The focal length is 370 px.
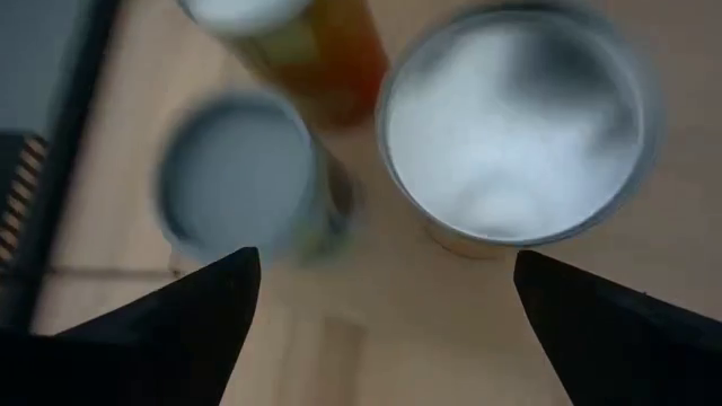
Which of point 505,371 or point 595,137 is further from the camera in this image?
point 505,371

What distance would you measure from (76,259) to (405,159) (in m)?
0.327

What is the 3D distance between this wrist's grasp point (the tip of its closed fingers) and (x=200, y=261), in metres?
0.076

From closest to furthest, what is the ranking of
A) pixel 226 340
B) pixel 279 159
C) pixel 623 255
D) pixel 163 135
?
pixel 226 340 → pixel 279 159 → pixel 623 255 → pixel 163 135

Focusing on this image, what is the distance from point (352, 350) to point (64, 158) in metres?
0.300

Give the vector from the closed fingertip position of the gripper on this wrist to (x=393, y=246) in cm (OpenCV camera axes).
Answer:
(0.6, 0.3, 9.2)

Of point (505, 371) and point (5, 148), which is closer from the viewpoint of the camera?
point (505, 371)

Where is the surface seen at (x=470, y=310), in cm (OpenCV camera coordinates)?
(5.5, 5.3, 18.6)

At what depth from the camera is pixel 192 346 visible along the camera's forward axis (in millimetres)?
70

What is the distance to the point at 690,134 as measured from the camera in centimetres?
17.7

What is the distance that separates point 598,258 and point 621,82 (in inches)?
4.17

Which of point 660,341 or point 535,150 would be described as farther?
point 535,150

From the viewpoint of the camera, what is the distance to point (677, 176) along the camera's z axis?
6.88 inches

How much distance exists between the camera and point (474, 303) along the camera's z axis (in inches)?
7.32

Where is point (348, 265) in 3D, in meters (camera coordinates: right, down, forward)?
(-0.009, 0.033, 0.204)

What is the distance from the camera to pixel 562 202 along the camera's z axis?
0.099 metres

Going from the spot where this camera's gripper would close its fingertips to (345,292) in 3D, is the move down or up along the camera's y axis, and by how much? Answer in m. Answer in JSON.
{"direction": "down", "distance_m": 0.028}

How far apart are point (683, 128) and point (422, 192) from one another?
0.162 m

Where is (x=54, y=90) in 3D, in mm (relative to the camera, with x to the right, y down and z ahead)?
(-283, -107, 331)

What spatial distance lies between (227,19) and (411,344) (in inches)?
7.83

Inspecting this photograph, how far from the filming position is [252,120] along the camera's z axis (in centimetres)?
14.5

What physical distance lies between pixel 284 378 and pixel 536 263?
0.201 metres

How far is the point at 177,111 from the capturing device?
1.025 ft

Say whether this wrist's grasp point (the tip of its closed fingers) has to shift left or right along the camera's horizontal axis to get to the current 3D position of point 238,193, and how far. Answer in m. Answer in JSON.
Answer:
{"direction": "left", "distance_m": 0.058}

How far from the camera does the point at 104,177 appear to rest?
31.6 centimetres

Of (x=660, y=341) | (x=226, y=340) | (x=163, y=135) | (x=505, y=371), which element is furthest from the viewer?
(x=163, y=135)

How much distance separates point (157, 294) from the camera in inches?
2.86
